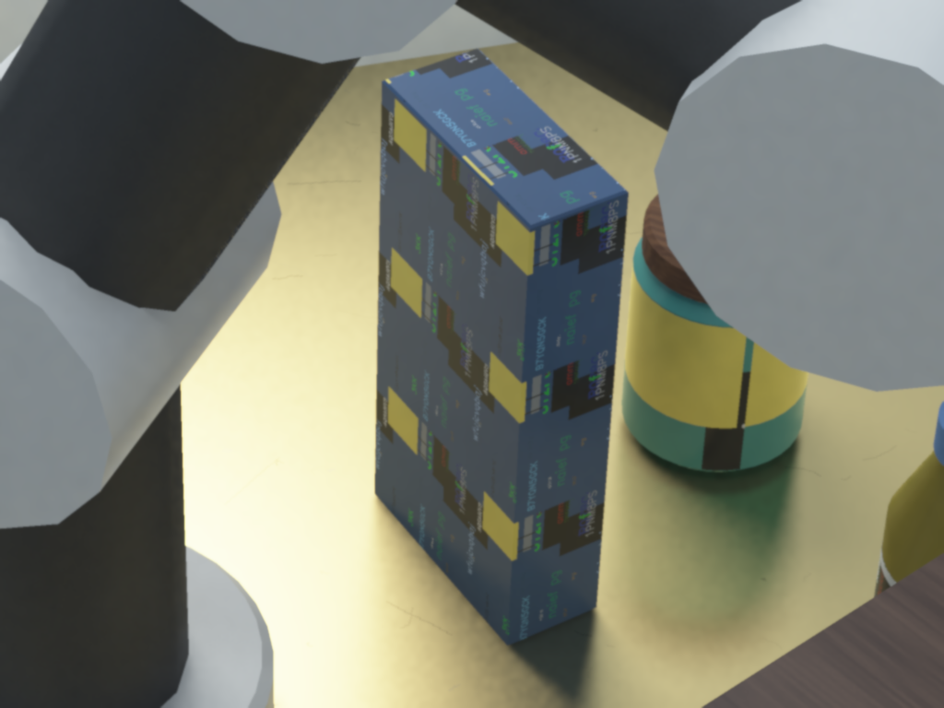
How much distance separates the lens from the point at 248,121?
0.936 meters

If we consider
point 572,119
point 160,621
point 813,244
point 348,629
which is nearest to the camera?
point 813,244

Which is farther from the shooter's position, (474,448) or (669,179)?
(474,448)

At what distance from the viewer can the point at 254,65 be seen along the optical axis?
3.007ft

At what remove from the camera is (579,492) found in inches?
46.62

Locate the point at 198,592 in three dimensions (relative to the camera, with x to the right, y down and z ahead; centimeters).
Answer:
(-9.2, 8.0, 117.9)

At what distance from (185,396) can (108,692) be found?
0.214 metres

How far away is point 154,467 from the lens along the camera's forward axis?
42.14 inches

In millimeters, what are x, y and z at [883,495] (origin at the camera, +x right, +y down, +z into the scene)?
(150, 52, 1278)

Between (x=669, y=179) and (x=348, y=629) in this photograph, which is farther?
(x=348, y=629)

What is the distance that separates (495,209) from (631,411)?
0.641 feet

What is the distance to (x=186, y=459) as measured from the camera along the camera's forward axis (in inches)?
50.41

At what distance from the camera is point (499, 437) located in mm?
1162

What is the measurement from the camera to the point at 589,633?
4.000 feet

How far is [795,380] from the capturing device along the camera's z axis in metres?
1.264

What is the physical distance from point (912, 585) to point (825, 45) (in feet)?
0.824

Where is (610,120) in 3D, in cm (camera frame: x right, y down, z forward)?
(5.7, -9.7, 144.6)

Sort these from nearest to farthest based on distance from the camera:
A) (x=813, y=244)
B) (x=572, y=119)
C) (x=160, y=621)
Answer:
(x=813, y=244) < (x=160, y=621) < (x=572, y=119)

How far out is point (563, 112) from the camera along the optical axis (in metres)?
1.449

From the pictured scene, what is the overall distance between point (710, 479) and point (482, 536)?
118 mm

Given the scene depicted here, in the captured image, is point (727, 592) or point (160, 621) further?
point (727, 592)

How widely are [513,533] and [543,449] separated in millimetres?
35

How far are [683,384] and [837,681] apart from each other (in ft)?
2.160
